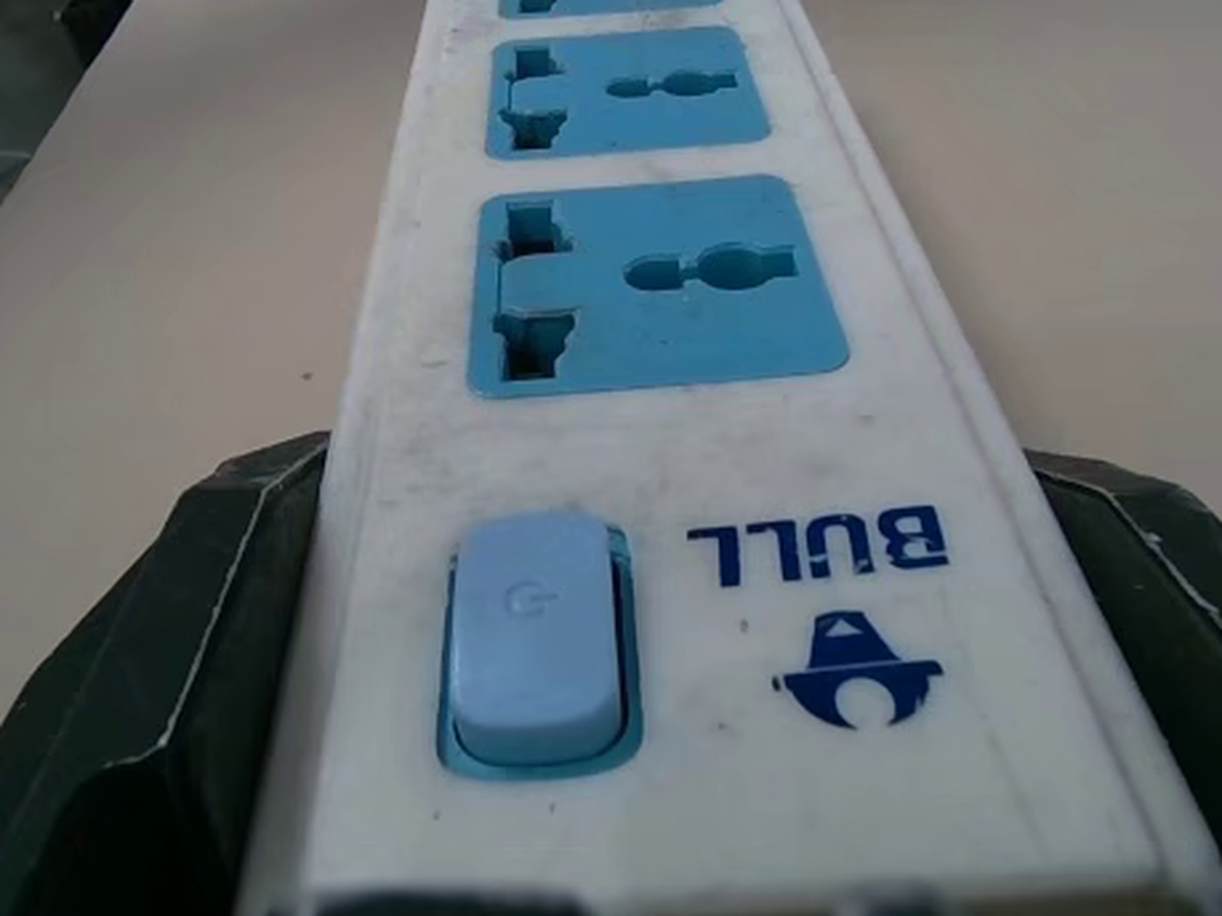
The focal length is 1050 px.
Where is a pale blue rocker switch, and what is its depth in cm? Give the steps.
Position in the image: (531, 637)
Edges: (528, 515), (537, 765)
Size in the image = √((537 − 528)² + (765 − 515)²) = 250 px
Actual size ≈ 1.6 cm
Depth = focal length × actual size / size in the image = 1050 × 1.6 / 250 = 6.7 cm
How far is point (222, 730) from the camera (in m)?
0.063
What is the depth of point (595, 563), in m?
0.069
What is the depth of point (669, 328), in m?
0.092
